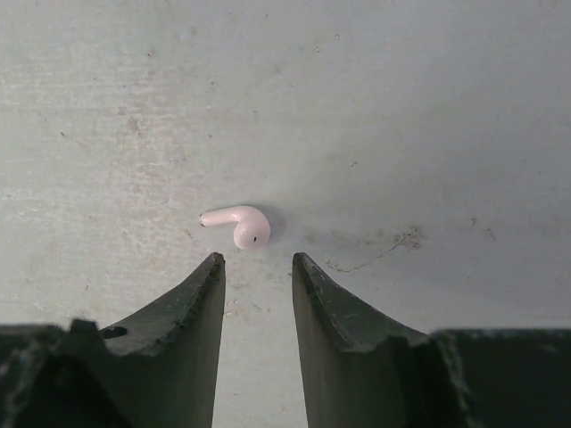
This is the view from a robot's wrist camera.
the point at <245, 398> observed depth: 19.7 cm
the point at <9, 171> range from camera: 17.8 cm
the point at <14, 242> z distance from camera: 19.0 cm
